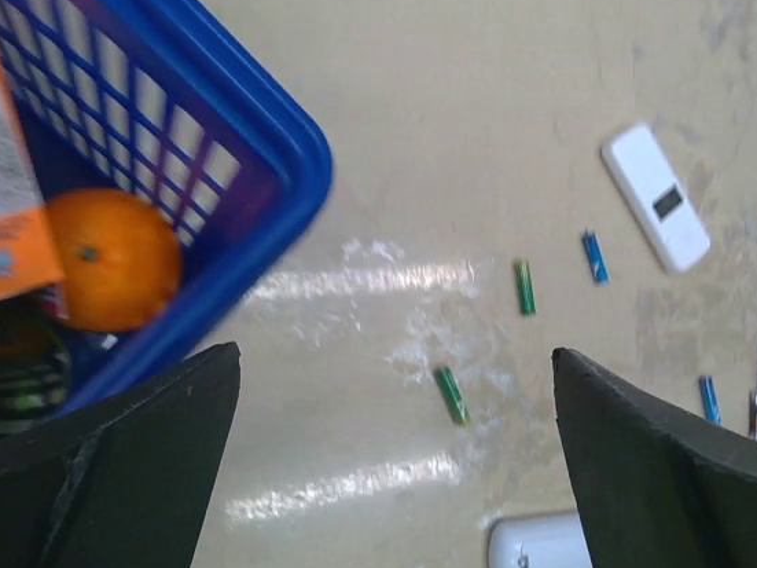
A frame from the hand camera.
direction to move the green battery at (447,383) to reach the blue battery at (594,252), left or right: right
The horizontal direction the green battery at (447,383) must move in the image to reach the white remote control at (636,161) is right.
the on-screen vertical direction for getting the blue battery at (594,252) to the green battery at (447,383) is down
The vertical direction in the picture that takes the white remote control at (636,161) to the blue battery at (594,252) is down.
